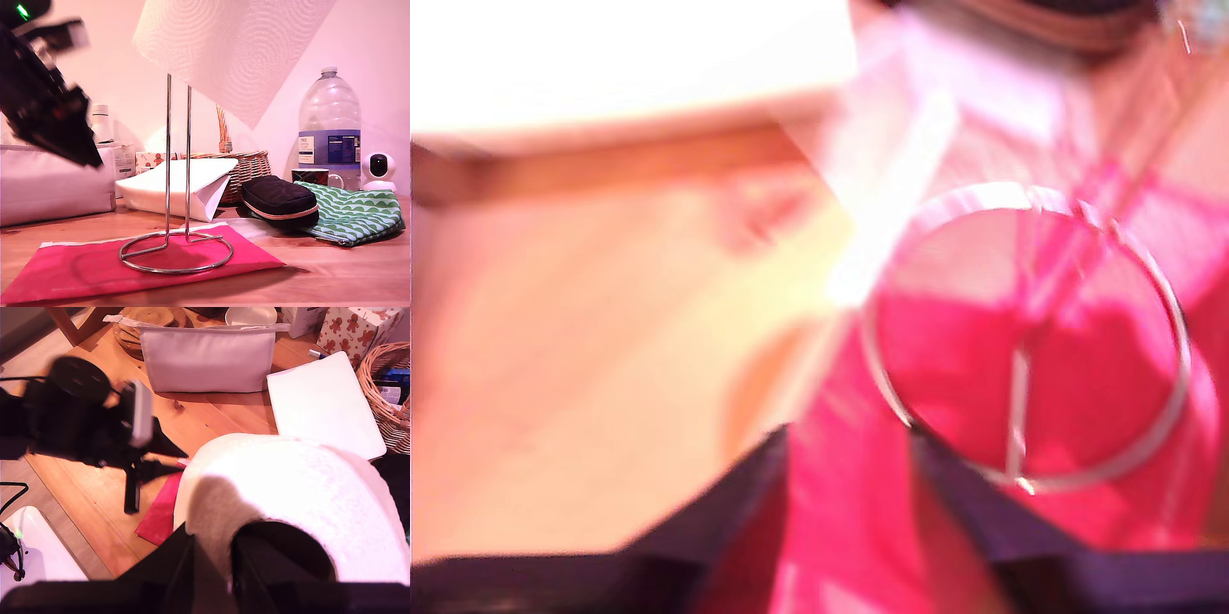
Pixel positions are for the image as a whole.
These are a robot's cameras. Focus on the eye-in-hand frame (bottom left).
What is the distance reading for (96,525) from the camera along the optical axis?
53.6 cm

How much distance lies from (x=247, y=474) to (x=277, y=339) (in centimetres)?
70.0

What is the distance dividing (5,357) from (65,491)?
1.882m

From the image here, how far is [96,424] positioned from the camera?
0.303 metres

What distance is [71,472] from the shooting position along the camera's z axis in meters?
0.587

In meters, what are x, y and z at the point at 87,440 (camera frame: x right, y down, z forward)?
(-0.133, -0.024, 0.316)

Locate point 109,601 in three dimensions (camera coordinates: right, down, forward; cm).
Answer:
(-1.8, 2.5, 5.3)

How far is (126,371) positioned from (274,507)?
0.701 metres

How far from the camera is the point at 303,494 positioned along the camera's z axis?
9.3 cm

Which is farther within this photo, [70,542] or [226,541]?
[70,542]

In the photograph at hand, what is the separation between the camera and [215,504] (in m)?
0.097

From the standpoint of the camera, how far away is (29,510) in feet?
1.833

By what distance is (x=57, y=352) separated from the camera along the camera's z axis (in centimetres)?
189.0

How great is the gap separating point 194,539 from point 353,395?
1.597 ft

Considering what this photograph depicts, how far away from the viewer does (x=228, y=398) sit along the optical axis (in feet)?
2.126

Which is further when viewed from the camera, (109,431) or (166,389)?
(166,389)

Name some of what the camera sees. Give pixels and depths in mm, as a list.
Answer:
- paper towel roll (288, 492): 93 mm

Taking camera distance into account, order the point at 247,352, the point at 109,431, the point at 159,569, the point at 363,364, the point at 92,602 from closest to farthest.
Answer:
the point at 92,602 < the point at 159,569 < the point at 109,431 < the point at 363,364 < the point at 247,352
